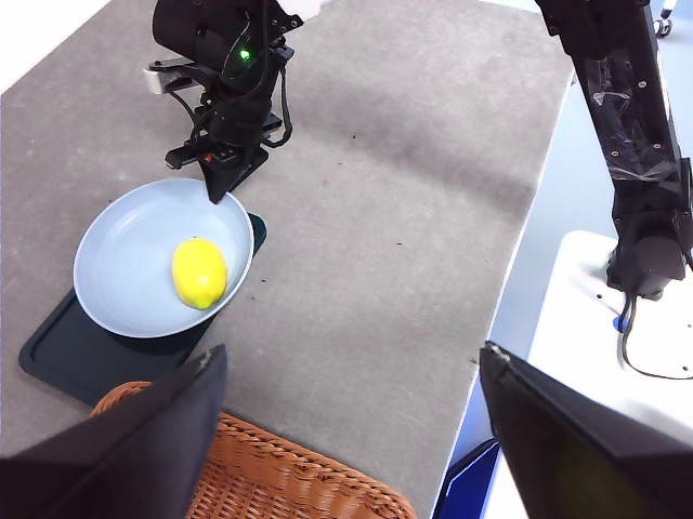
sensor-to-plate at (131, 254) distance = 0.586 m
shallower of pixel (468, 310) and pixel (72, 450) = pixel (72, 450)
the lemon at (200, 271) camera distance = 0.508 m
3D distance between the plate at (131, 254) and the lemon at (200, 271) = 0.133 m
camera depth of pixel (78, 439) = 0.083 m
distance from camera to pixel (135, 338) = 0.531 m
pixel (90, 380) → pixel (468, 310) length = 0.404 m
